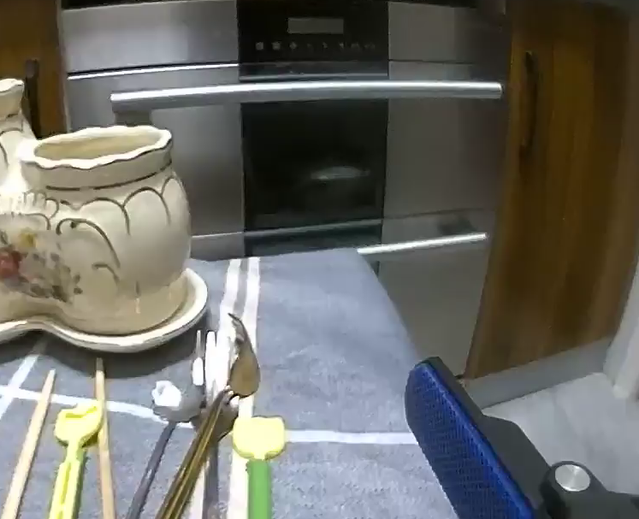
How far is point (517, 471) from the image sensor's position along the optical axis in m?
0.078

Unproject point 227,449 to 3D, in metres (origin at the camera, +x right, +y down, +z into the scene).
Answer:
(-0.038, 0.086, 0.225)

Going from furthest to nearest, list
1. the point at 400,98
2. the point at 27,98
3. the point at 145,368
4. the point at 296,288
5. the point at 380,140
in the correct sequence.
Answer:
the point at 380,140
the point at 400,98
the point at 27,98
the point at 296,288
the point at 145,368

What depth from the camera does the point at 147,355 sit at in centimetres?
28.7

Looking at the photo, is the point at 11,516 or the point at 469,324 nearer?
the point at 11,516

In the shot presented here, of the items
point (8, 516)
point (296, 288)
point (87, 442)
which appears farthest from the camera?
point (296, 288)

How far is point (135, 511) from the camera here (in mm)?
185

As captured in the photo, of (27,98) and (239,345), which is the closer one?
(239,345)

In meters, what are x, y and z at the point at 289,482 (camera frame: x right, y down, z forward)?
(-0.009, 0.094, 0.210)

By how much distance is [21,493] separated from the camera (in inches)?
7.16

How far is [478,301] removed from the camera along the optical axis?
849 mm

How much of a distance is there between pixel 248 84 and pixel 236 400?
39.8 cm

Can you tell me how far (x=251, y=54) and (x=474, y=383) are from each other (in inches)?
27.42

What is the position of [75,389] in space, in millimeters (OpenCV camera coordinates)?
(-126, 72, 253)

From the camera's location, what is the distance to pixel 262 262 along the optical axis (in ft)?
1.306

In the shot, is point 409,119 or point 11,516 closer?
point 11,516

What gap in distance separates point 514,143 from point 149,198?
639 millimetres

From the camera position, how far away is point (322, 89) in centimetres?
57.5

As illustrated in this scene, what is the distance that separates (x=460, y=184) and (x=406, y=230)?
10.5 centimetres

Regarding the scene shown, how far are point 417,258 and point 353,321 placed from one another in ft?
1.342

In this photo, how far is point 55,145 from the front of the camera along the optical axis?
0.264 meters

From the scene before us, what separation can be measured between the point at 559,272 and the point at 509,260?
143mm

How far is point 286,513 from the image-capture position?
0.195 m
